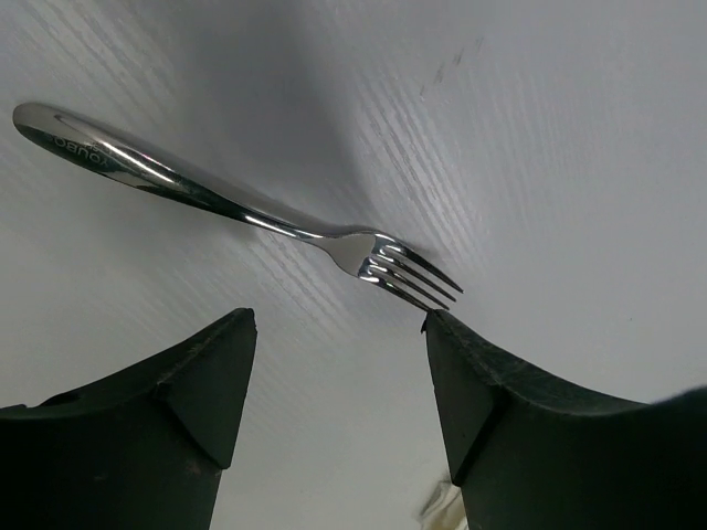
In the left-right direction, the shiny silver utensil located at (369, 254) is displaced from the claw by 1.1 centimeters to the right.
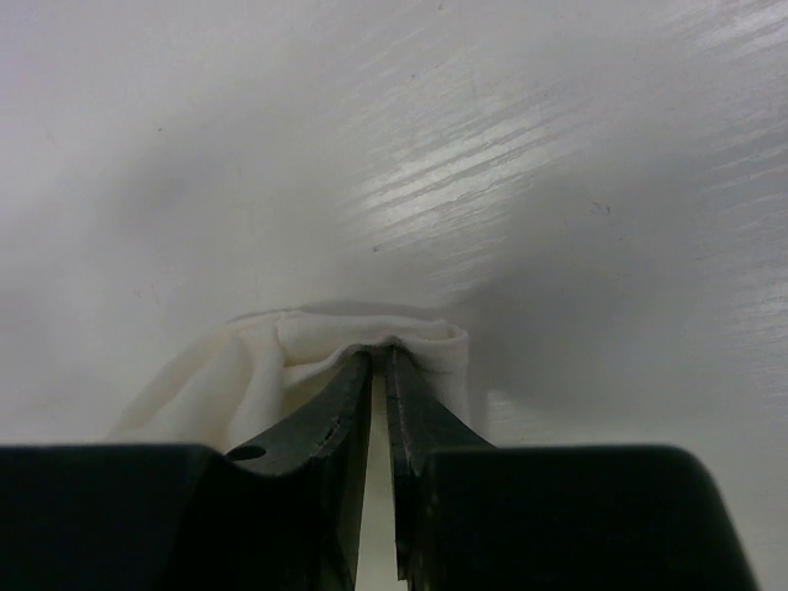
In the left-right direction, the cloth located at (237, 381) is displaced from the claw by 5.0 centimeters to the left.
